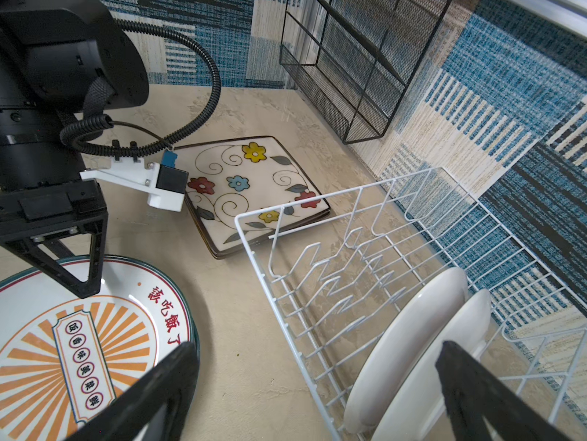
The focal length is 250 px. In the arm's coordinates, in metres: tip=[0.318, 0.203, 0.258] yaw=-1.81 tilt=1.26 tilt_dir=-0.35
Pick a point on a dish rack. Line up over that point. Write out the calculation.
Dish rack: at (340, 270)
Going straight down, the gripper lands at: (241, 436)
Error right in the picture ≈ 0.118 m
Error up in the picture ≈ 0.209 m
Picture right, in the arm's axes = (cos(yaw), sin(yaw)) = (cos(-1.81), sin(-1.81)) = (-0.237, -0.972)
Picture up, in the arm's axes = (-sin(yaw), cos(yaw)) = (0.972, -0.237)
Move = error right × picture right + error up × picture up = 0.118 × (-0.237, -0.972) + 0.209 × (0.972, -0.237) = (0.175, -0.164) m
Target = tip + move = (0.318, 0.203) + (0.175, -0.164) = (0.493, 0.039) m
Length of the move = √(0.175² + (-0.164)²) = 0.240 m
Lined up before the move (within 0.02 m)? 0.240 ≥ 0.02, so no
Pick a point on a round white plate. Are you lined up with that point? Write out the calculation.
Round white plate: at (436, 304)
Going straight down, the gripper lands at: (241, 436)
Error right in the picture ≈ 0.129 m
Error up in the picture ≈ 0.072 m
Picture right, in the arm's axes = (cos(yaw), sin(yaw)) = (cos(-1.81), sin(-1.81)) = (-0.237, -0.972)
Picture up, in the arm's axes = (-sin(yaw), cos(yaw)) = (0.972, -0.237)
Move = error right × picture right + error up × picture up = 0.129 × (-0.237, -0.972) + 0.072 × (0.972, -0.237) = (0.039, -0.142) m
Target = tip + move = (0.318, 0.203) + (0.039, -0.142) = (0.357, 0.061) m
Length of the move = √(0.039² + (-0.142)²) = 0.147 m
Lined up (within 0.02 m)? 0.147 ≥ 0.02, so no
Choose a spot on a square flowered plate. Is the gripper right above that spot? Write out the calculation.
Square flowered plate: at (247, 175)
Going straight down, the gripper lands at: (241, 436)
Error right in the picture ≈ -0.070 m, after correcting for the viewing angle (in raw pixels, the point is right of the landing spot)
Error up in the picture ≈ 0.335 m
Picture right, in the arm's axes = (cos(yaw), sin(yaw)) = (cos(-1.81), sin(-1.81)) = (-0.237, -0.972)
Picture up, in the arm's axes = (-sin(yaw), cos(yaw)) = (0.972, -0.237)
Move = error right × picture right + error up × picture up = -0.070 × (-0.237, -0.972) + 0.335 × (0.972, -0.237) = (0.342, -0.011) m
Target = tip + move = (0.318, 0.203) + (0.342, -0.011) = (0.660, 0.192) m
Length of the move = √(0.342² + (-0.011)²) = 0.342 m
Lined up (within 0.02 m)? 0.342 ≥ 0.02, so no
